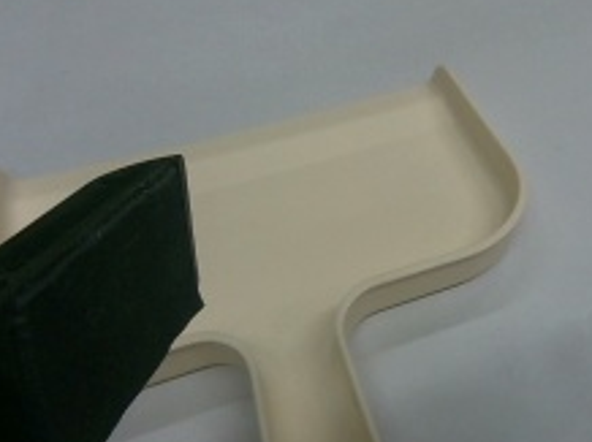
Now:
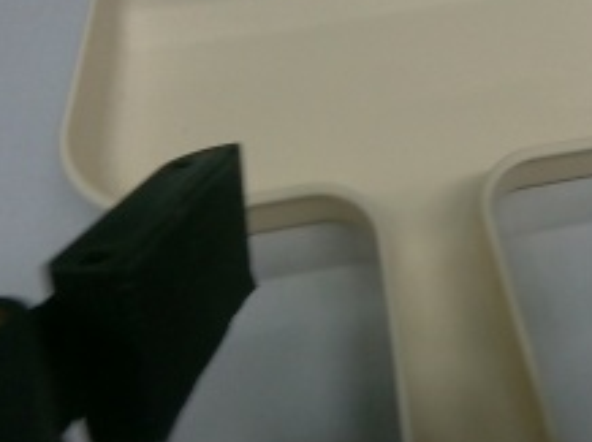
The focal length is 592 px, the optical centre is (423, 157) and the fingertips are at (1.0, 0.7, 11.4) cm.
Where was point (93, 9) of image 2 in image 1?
out of view
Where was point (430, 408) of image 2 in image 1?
out of view
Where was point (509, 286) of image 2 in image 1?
[364, 401]
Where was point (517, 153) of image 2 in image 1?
[365, 281]
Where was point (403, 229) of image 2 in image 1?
[272, 362]
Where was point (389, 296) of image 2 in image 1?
[263, 426]
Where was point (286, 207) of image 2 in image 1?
[174, 357]
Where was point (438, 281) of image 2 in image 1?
[305, 406]
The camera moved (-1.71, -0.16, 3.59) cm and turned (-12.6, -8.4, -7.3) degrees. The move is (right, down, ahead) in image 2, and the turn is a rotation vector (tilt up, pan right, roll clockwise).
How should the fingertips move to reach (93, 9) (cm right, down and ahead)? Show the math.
Same point in image 1: out of view, so can't triangulate
Depth by eye ≈ 17.7 cm
Right of the camera ≈ -10.0 cm
Down from the camera ≈ -4.5 cm
From the fingertips = (right, down, depth) − fingertips = (-10.0, -4.5, 17.7) − (1.0, 0.7, 11.4) = (-11.0, -5.2, 6.3) cm
If I closed now, would that point be between the fingertips? no
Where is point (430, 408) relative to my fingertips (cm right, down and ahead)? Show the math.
Same point in image 1: out of view, so can't triangulate
Depth by eye ≈ 12.7 cm
Right of the camera = (x − centre x) × depth ÷ focal length = (430 − 423) × 12.7 ÷ 592 = 0.2 cm
Down from the camera = (y − centre y) × depth ÷ focal length = (408 − 157) × 12.7 ÷ 592 = 5.4 cm
From the fingertips = (right, down, depth) − fingertips = (0.2, 5.4, 12.7) − (1.0, 0.7, 11.4) = (-0.8, 4.7, 1.3) cm
If I closed now, would that point be between the fingertips? no
